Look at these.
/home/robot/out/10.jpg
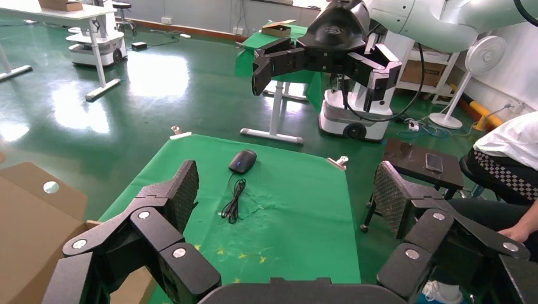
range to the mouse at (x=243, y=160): 0.8 m
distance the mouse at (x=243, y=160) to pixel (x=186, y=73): 2.5 m
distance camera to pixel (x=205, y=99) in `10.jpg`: 2.6 m
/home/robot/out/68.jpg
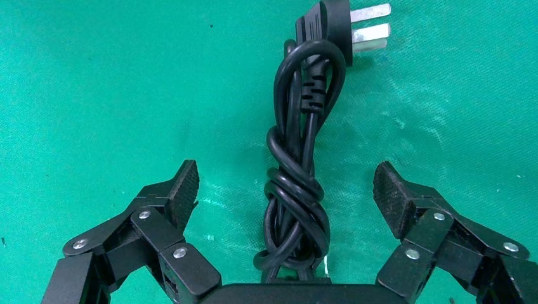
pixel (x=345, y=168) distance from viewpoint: 0.2 m
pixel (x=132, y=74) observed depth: 0.2 m
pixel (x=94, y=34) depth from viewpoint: 0.2 m
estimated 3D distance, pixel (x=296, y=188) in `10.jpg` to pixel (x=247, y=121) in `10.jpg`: 1.7 m
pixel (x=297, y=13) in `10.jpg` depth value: 4.1 m
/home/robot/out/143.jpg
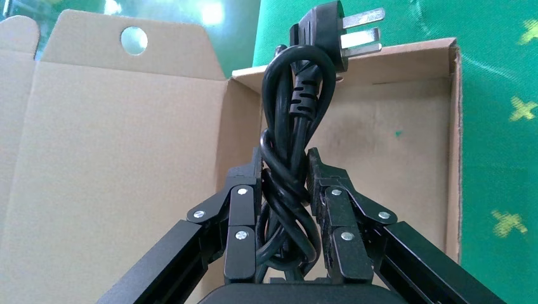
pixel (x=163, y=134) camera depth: 0.3 m
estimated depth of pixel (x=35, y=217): 0.3 m
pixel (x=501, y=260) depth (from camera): 0.2 m
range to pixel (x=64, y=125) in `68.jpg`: 0.2 m
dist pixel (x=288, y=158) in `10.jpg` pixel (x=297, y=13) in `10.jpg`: 3.9 m
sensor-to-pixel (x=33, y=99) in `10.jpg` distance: 2.4 m
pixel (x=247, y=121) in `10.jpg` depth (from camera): 2.3 m
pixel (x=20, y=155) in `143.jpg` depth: 0.3 m
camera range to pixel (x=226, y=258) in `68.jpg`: 0.2 m
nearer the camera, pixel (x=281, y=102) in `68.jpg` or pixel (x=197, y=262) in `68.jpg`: Pixel (x=197, y=262) in `68.jpg`
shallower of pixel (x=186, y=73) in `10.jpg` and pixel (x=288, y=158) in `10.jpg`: Pixel (x=288, y=158) in `10.jpg`
